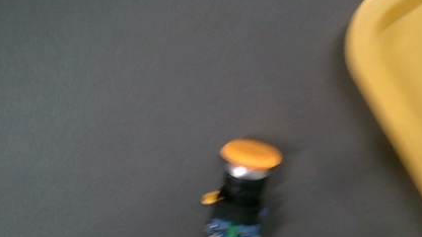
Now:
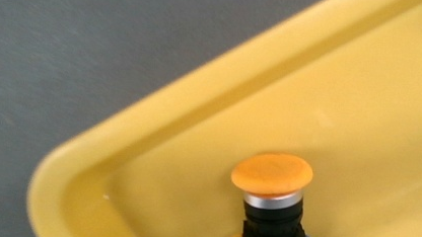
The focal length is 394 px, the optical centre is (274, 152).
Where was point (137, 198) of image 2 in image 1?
[402, 51]
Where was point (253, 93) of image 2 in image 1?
out of view
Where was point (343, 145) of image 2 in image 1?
out of view
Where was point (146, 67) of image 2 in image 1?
out of view
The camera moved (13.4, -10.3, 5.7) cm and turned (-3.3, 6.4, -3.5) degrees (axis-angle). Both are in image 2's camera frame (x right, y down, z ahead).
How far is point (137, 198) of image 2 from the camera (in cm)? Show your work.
In image 1: (402, 51)
Lens distortion: small
Corrected for the turn = (402, 51) rotated by (3.3, -6.4, 3.5) degrees = (363, 37)
Disparity in x = 363 − 137 = 226 px
Pixels from centre = 363 − 274 = 89 px
Depth = (focal length × move right − pixels from centre × move ahead) / disparity = (394 × 13.4 − 89 × 5.7) / 226 = (5279.6 − 507.3) / 226 = 4772.3 / 226 = 21.1 cm
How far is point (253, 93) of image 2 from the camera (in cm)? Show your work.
In image 1: out of view, so can't triangulate
Depth ≈ 19.7 cm
